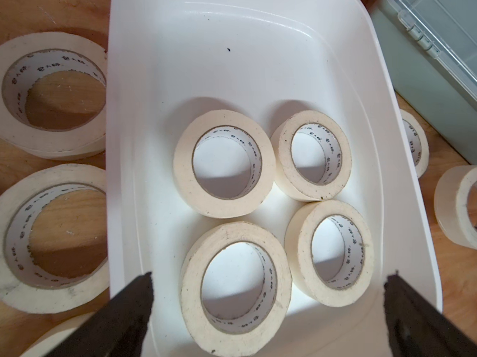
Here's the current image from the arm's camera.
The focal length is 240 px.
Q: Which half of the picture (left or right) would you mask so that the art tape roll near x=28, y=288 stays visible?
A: right
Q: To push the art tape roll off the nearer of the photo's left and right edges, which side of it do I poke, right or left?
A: right
